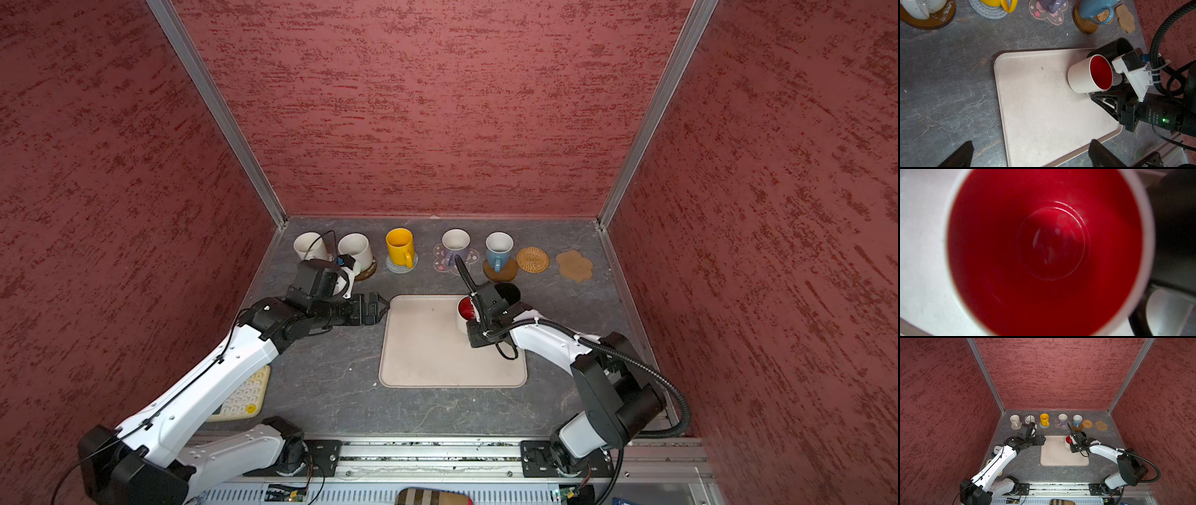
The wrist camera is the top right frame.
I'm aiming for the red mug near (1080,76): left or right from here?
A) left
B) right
B

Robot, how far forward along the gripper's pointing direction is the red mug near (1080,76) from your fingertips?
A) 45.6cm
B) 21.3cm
B

